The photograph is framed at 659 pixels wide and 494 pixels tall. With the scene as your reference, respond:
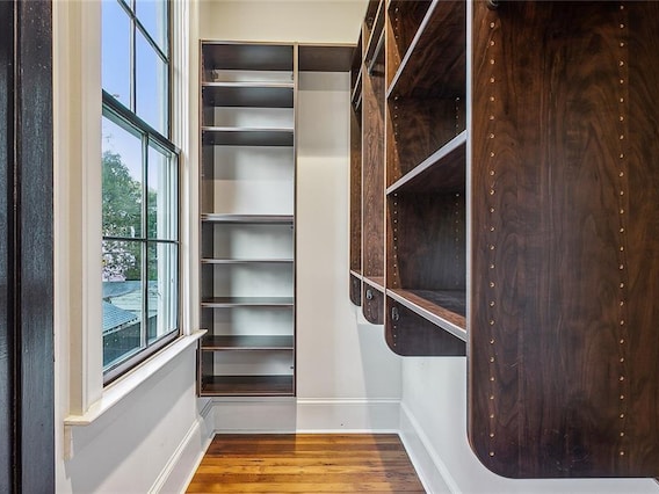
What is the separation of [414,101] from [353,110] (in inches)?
48.3

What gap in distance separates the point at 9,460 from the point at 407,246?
3.98 ft

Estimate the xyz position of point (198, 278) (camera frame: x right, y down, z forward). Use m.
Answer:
(-0.76, 0.19, 2.36)

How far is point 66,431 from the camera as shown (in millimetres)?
1070

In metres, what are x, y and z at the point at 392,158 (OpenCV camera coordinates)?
(0.22, -0.31, 1.44)

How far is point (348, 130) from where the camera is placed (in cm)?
274

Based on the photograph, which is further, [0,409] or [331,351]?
[331,351]

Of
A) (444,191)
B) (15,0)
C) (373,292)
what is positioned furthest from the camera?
(373,292)

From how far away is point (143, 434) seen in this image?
1.57 metres

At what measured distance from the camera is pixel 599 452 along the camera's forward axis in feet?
2.43

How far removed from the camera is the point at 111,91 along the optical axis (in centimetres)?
144

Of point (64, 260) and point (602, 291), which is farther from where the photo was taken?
point (64, 260)

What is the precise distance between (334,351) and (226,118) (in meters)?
1.72

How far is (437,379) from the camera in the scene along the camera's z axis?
195cm

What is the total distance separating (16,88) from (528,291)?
45.0 inches

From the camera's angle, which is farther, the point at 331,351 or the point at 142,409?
the point at 331,351

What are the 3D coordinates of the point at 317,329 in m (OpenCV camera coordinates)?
(-0.08, 0.56, 2.74)

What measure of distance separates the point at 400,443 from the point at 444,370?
967mm

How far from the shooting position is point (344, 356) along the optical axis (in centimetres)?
275

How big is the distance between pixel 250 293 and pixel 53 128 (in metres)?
1.81

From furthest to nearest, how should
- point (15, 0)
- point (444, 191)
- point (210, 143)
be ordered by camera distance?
point (210, 143) > point (444, 191) > point (15, 0)

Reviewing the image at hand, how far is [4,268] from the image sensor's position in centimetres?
87

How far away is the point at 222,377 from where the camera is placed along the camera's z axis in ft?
8.78
